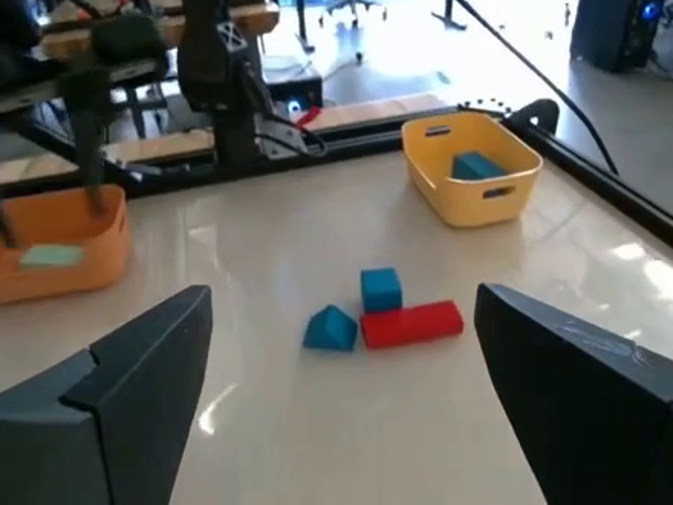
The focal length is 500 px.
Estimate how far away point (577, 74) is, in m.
3.202
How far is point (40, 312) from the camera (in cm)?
44.3
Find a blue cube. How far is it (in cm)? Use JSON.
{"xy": [381, 286], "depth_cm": 39.1}
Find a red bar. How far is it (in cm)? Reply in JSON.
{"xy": [412, 323], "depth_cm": 38.0}
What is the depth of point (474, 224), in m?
0.485
